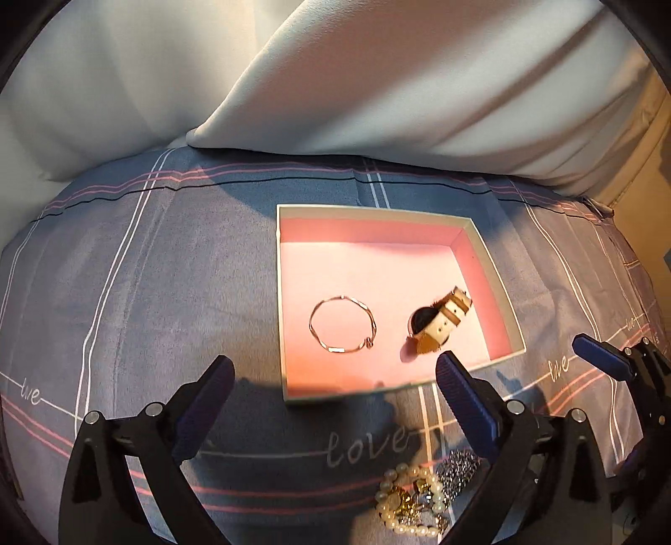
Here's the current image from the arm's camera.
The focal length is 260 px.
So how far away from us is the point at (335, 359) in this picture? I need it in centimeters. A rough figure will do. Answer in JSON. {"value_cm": 19}
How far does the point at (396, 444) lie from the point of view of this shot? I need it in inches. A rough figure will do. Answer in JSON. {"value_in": 6}
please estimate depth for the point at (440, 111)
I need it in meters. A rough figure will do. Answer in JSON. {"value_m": 0.18}
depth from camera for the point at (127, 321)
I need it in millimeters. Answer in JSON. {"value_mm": 176}
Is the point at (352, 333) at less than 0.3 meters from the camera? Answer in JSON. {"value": true}
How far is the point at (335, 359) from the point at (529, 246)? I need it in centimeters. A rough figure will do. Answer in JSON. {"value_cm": 33}
